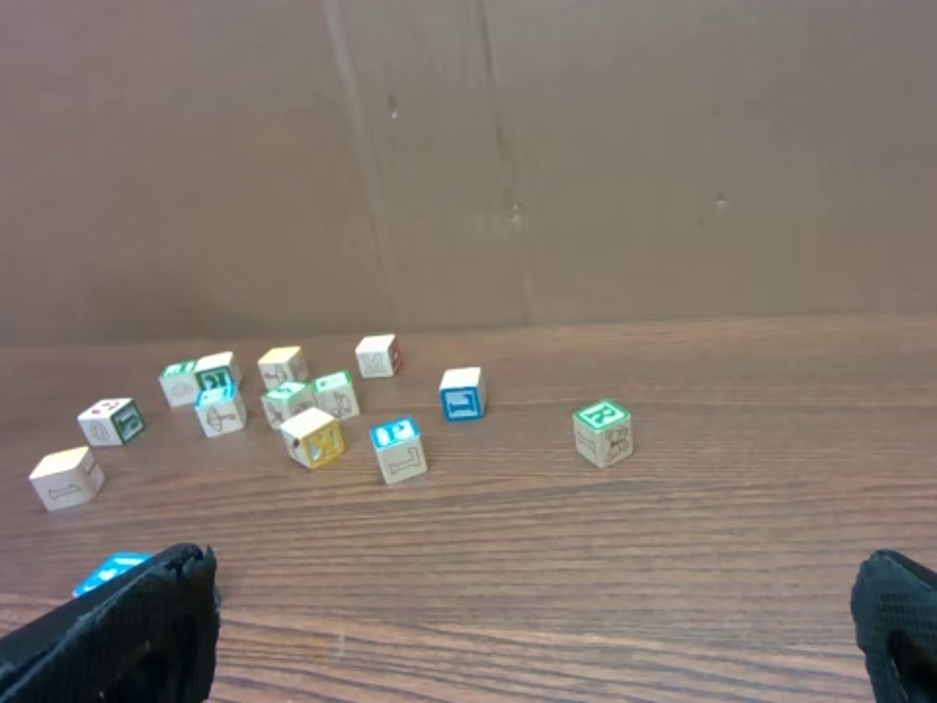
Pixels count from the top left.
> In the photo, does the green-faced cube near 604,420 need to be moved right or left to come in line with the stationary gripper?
left
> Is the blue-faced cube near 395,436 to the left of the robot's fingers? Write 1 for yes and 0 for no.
1
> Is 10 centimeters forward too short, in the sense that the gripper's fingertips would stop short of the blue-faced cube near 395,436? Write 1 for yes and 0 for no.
1
